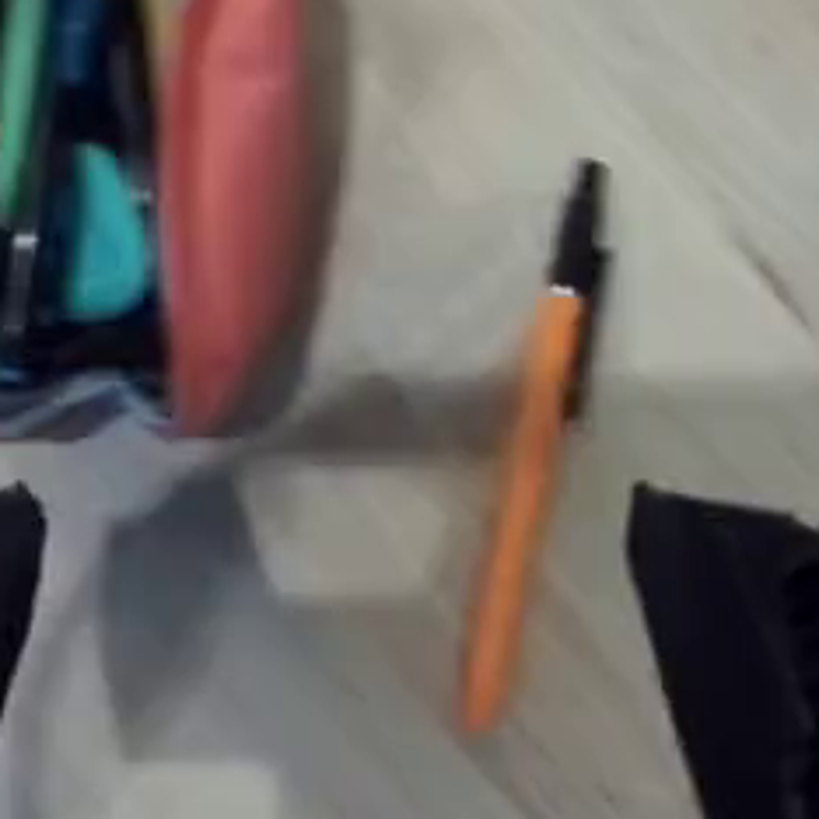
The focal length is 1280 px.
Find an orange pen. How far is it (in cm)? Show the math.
Location: (523, 460)
Edges: (478, 727), (600, 166)
Size in pixels = √((600 − 478)² + (727 − 166)²) = 574 px
Actual size ≈ 14.4 cm
Distance = focal length × actual size / size in pixels = 1280 × 14.4 / 574 = 32.1 cm
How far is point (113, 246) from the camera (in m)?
0.294
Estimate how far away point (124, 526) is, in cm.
33.5
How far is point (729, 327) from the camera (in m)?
0.322
